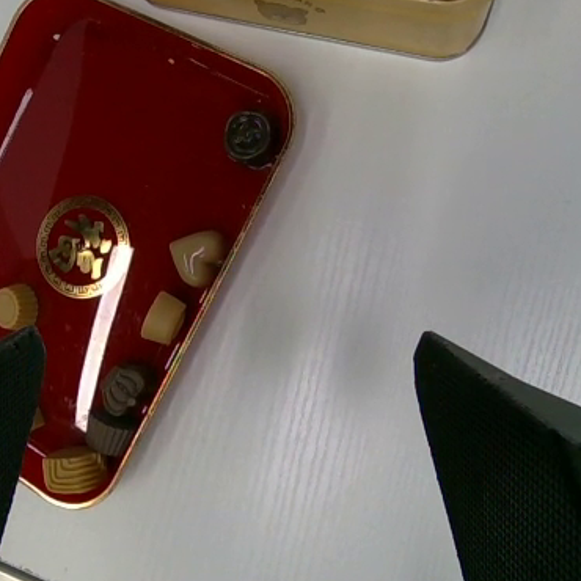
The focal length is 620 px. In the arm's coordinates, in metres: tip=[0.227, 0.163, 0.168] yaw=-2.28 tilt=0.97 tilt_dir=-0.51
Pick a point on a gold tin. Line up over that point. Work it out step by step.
Gold tin: pixel (358, 13)
Spot straight below the gripper: (319, 329)
Error right in the picture ≈ 0.024 m
Error up in the picture ≈ 0.135 m
Picture right, in the arm's axes = (cos(yaw), sin(yaw)) = (cos(-2.28), sin(-2.28)) = (-0.651, -0.759)
Picture up, in the arm's axes = (-sin(yaw), cos(yaw)) = (0.759, -0.651)
Move = error right × picture right + error up × picture up = 0.024 × (-0.651, -0.759) + 0.135 × (0.759, -0.651) = (0.087, -0.106) m
Target = tip + move = (0.227, 0.163) + (0.087, -0.106) = (0.314, 0.057) m
Distance to move = √(0.087² + (-0.106)²) = 0.137 m
Lined up to begin with (within 0.02 m)? 0.137 ≥ 0.02, so no
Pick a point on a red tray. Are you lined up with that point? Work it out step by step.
Red tray: pixel (98, 121)
Spot straight below the gripper: (319, 329)
Error right in the picture ≈ -0.116 m
Error up in the picture ≈ 0.110 m
Picture right, in the arm's axes = (cos(yaw), sin(yaw)) = (cos(-2.28), sin(-2.28)) = (-0.651, -0.759)
Picture up, in the arm's axes = (-sin(yaw), cos(yaw)) = (0.759, -0.651)
Move = error right × picture right + error up × picture up = -0.116 × (-0.651, -0.759) + 0.110 × (0.759, -0.651) = (0.159, 0.016) m
Target = tip + move = (0.227, 0.163) + (0.159, 0.016) = (0.386, 0.179) m
Distance to move = √(0.159² + 0.016²) = 0.160 m
Lined up (within 0.02 m)? 0.160 ≥ 0.02, so no
